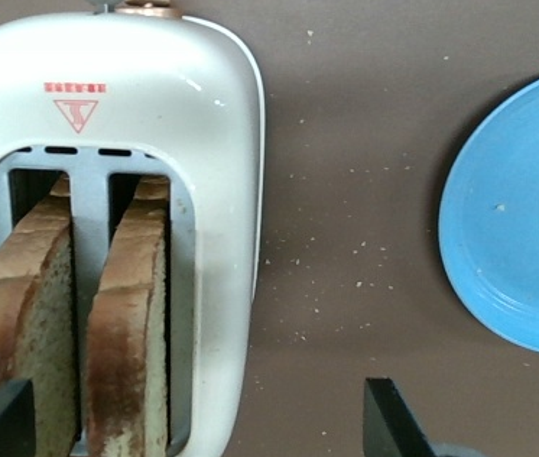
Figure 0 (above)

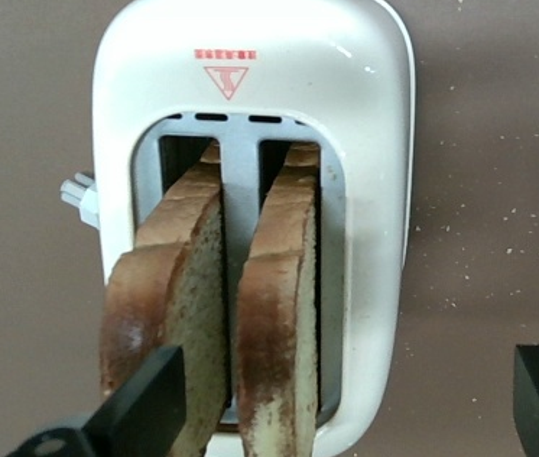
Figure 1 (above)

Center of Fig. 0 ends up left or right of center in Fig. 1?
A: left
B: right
B: right
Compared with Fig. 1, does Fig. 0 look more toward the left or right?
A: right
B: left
A: right
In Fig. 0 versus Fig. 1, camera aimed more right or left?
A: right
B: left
A: right
